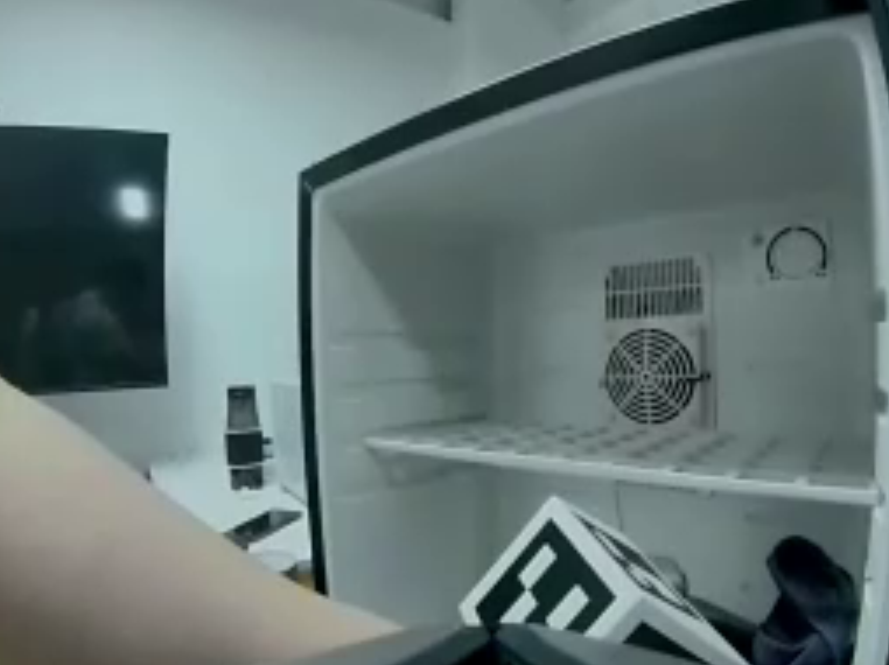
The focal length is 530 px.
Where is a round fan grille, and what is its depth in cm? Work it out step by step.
Location: (652, 376)
Opposite edges: (616, 342), (683, 408)
Apparent span = √((683 - 616)² + (408 - 342)²) = 94 px
Actual span ≈ 8.0 cm
Distance = focal length · actual span / apparent span = 530 · 8.0 / 94 = 45.1 cm
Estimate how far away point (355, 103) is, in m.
2.019
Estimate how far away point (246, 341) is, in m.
1.754
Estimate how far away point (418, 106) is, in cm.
219.4
